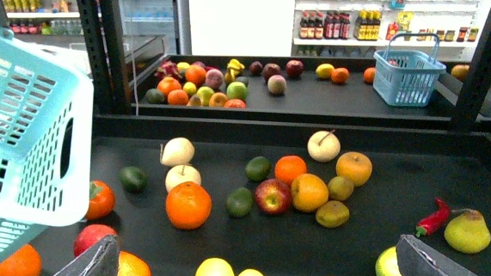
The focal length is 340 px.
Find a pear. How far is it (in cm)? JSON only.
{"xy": [468, 230], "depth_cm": 62.4}
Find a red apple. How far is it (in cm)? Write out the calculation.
Location: (272, 195)
Endpoints: (254, 196), (291, 196)
Size in pixels = 291 - 254 = 37 px
True size ≈ 7.8 cm
Depth = focal length · true size / size in pixels = 340 · 7.8 / 37 = 71.7 cm
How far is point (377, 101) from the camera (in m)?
1.38
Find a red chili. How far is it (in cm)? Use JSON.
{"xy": [432, 217], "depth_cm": 70.5}
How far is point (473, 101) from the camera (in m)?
0.93
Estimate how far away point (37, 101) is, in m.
0.51
